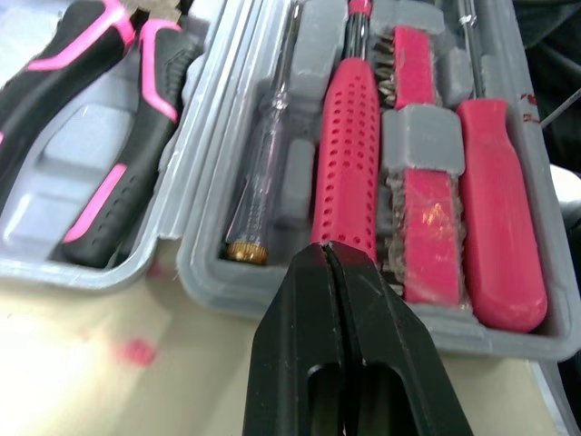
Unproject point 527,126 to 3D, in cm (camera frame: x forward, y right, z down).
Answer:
(13.6, 8.9, -3.5)

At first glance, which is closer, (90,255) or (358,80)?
(90,255)

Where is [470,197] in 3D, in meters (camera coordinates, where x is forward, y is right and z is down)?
(0.122, 0.060, -0.007)

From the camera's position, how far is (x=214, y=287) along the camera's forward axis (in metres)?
0.096

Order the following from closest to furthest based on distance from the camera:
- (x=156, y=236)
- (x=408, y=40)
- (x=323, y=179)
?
(x=156, y=236)
(x=323, y=179)
(x=408, y=40)

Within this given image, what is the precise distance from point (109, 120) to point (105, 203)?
3.7cm

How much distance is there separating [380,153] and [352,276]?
0.233 feet

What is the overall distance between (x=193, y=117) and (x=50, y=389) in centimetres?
8.8

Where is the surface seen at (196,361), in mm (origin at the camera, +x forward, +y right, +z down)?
(98, -27, 39)

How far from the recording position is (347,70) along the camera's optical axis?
139mm

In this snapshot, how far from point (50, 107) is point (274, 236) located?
0.293 ft

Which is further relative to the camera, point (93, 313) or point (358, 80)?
point (358, 80)

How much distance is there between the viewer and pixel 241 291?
0.321 feet

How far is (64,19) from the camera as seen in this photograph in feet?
0.433

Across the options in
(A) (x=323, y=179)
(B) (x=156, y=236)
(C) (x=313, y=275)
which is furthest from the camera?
(A) (x=323, y=179)

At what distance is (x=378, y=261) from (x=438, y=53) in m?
0.104

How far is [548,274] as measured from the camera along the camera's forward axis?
0.363 ft

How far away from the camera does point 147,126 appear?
0.400 feet

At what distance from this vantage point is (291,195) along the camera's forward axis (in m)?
0.120

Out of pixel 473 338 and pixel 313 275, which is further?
pixel 473 338

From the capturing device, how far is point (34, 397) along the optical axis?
89mm

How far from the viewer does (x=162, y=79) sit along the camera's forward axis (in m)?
0.130

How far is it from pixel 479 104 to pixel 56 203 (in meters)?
0.152
